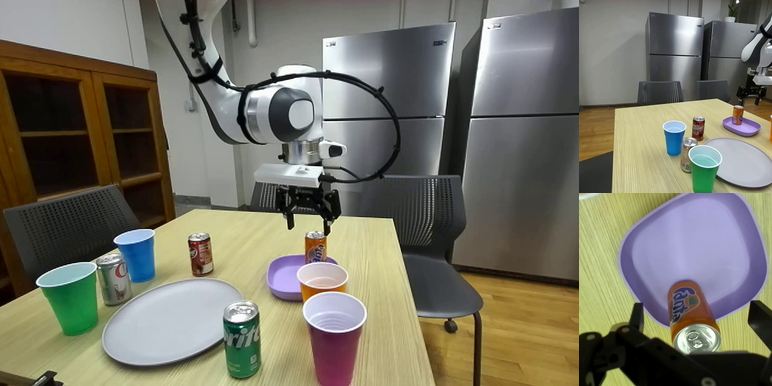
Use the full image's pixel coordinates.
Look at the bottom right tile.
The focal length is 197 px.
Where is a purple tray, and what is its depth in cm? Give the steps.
Position in the image: (692, 244)
Opposite edges: (633, 295), (757, 224)
Size in pixels = √((757 - 633)² + (295 - 224)²) = 143 px
Actual size ≈ 19.0 cm
Distance from the camera = focal length · actual size / size in pixels = 197 · 19.0 / 143 = 26.2 cm
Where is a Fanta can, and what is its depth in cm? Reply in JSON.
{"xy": [691, 308], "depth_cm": 24.0}
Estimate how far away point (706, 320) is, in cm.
21.9
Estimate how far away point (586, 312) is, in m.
0.331
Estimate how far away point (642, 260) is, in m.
0.287
